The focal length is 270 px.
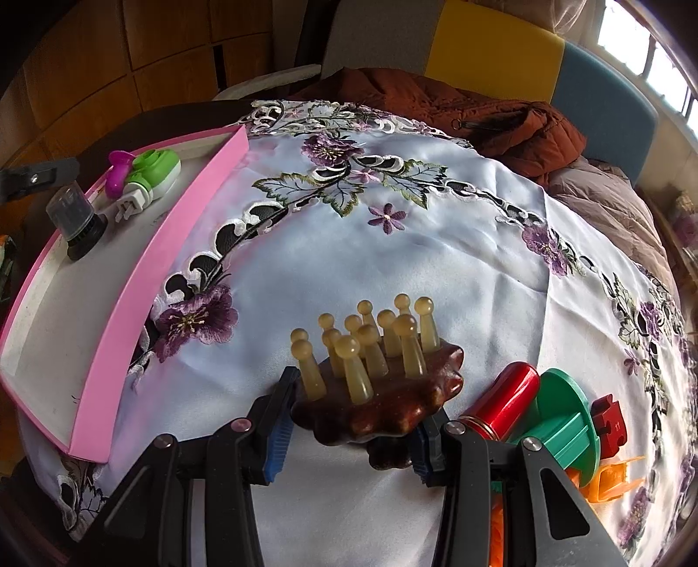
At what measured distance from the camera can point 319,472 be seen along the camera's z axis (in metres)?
0.102

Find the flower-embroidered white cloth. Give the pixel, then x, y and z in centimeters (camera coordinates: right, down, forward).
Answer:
[436, 244], at (6.2, -4.2, 17.5)

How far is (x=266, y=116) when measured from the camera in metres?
0.277

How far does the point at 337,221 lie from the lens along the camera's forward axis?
0.576ft

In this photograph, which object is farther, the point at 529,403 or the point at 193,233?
the point at 193,233

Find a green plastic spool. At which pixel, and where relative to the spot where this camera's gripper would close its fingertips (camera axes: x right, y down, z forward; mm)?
(563, 425), offset (102, 21, -42)

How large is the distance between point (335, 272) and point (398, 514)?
13.4cm

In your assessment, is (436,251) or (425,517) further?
(436,251)

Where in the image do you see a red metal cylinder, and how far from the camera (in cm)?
(502, 401), 10.3 cm

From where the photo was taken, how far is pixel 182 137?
0.212m

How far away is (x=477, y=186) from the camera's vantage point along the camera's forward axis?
0.734ft

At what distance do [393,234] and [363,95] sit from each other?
1.629ft

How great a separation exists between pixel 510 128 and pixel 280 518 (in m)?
0.631

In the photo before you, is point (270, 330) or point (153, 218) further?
point (153, 218)

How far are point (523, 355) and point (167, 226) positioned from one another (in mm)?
235

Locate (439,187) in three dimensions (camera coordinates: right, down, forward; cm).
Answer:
(8.2, -10.4, 21.2)

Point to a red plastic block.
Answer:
[609,421]

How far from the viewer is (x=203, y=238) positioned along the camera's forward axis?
0.553 feet

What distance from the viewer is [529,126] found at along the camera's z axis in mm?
344

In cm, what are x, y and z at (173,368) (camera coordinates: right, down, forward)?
(-9.0, 3.3, 11.5)

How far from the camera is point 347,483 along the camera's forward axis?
0.100 meters
